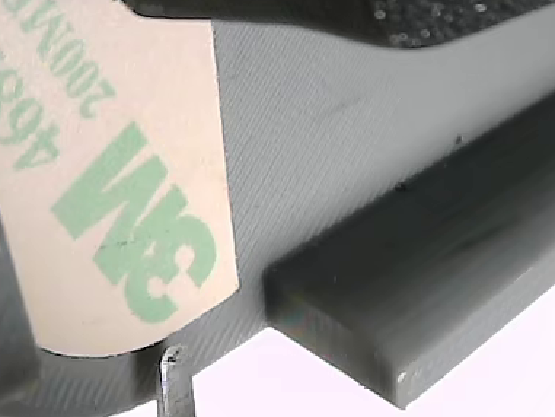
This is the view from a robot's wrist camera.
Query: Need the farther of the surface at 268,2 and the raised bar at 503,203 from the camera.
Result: the raised bar at 503,203
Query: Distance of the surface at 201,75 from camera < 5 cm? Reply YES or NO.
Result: NO
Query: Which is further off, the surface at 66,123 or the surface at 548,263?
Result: the surface at 548,263
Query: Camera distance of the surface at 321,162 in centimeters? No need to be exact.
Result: 12 cm
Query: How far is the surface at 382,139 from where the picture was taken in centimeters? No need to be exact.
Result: 13 cm
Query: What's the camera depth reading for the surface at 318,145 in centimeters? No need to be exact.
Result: 12 cm
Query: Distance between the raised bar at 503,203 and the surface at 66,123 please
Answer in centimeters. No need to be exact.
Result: 6 cm
